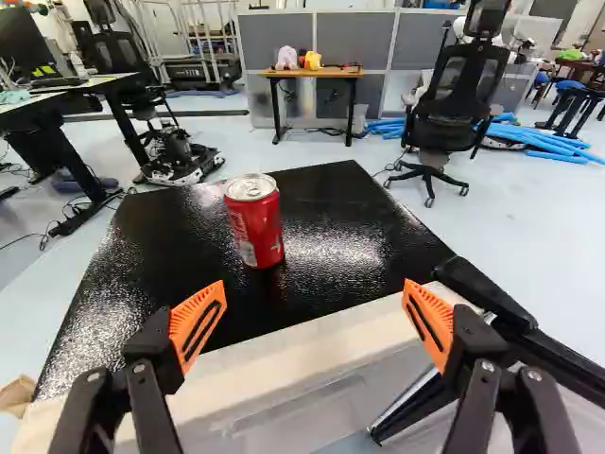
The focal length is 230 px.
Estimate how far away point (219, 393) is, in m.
0.183
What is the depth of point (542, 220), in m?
1.616
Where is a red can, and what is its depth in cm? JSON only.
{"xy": [252, 193], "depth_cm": 22.5}
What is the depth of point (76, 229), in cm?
156.0
